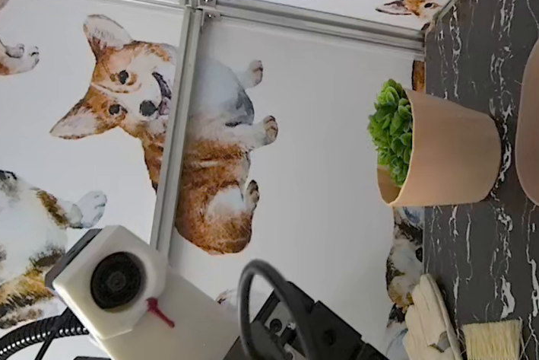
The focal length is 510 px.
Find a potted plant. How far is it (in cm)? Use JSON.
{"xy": [439, 149], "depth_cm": 57.9}
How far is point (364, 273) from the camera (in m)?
0.859
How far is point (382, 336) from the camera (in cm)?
84.0
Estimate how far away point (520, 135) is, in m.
0.462
